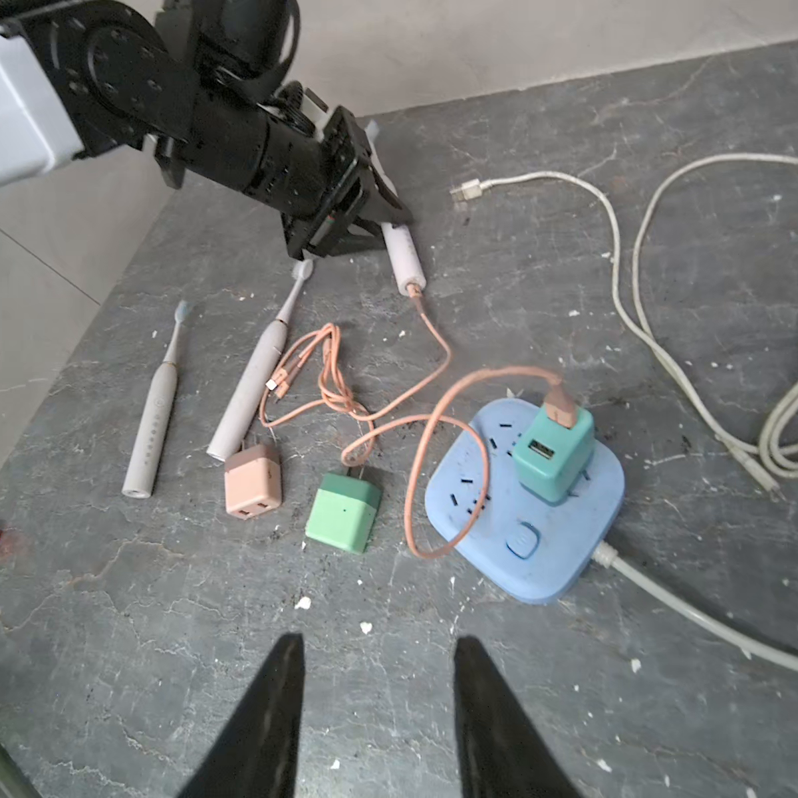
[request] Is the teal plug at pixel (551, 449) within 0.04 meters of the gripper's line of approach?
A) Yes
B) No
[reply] B)
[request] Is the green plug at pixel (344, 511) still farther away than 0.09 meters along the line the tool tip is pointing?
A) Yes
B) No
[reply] A)
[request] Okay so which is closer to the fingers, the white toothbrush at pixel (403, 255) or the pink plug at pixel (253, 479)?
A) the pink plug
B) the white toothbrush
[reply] A)
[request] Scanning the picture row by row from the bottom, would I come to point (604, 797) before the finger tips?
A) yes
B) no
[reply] A)
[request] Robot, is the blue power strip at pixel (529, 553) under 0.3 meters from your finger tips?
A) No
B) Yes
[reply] B)
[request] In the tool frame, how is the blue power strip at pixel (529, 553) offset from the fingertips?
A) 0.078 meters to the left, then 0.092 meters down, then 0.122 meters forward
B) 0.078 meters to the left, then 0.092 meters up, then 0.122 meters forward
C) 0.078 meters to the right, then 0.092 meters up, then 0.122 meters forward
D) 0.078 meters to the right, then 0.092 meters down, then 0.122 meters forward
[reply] D)
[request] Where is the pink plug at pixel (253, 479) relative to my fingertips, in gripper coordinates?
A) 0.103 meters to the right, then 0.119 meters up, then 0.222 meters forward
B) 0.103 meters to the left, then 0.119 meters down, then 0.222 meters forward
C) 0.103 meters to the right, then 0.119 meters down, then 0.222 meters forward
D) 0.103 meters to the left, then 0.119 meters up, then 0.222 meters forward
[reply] B)
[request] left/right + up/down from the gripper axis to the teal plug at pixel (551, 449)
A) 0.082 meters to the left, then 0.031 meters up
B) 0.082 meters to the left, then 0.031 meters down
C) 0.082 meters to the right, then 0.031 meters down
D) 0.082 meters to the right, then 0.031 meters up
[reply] C)
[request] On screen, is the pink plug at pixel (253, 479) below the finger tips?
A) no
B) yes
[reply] A)
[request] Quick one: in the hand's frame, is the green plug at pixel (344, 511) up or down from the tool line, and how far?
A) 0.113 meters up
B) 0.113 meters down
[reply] B)
